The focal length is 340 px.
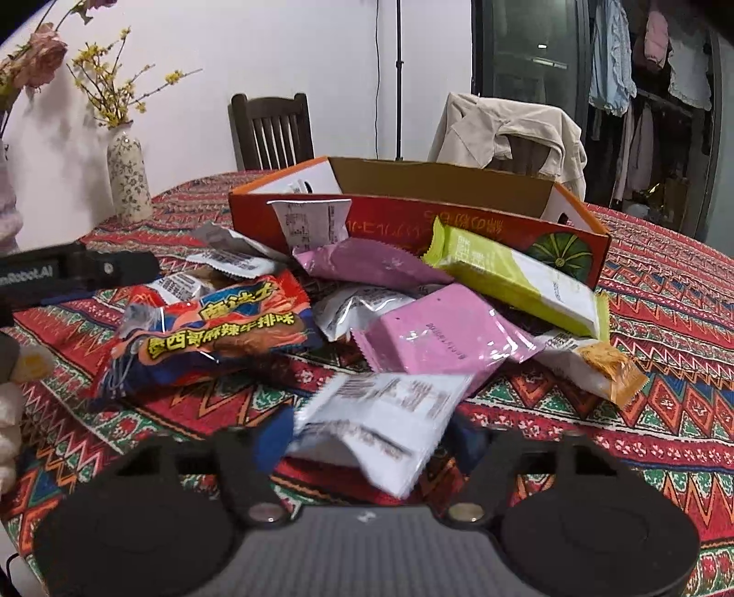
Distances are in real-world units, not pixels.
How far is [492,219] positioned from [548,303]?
0.07 meters

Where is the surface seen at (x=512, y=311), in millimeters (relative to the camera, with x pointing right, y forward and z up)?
(101, 222, 14)

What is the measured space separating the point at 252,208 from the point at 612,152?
333.5cm

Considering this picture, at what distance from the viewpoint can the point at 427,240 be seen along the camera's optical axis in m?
0.26

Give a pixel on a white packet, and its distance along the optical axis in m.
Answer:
(386, 423), 0.119 m

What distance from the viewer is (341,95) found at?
4.216 feet

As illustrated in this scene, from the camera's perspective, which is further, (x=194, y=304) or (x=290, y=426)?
(x=194, y=304)

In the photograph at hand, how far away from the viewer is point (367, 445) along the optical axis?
0.11 metres

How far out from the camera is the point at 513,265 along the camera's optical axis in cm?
20.7

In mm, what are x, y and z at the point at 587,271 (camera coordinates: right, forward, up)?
(170, 222, 47)

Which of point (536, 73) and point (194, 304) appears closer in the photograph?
point (194, 304)

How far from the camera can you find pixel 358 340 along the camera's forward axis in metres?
0.19

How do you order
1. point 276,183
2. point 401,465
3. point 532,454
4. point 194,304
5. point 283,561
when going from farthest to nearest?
point 276,183, point 194,304, point 401,465, point 532,454, point 283,561

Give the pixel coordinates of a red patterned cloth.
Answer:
[665,294]

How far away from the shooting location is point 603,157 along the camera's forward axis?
2.23 metres

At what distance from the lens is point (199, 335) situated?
165mm

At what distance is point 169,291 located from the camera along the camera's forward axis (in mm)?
221

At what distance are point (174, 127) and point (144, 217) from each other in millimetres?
324

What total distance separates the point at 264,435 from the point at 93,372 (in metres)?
0.20
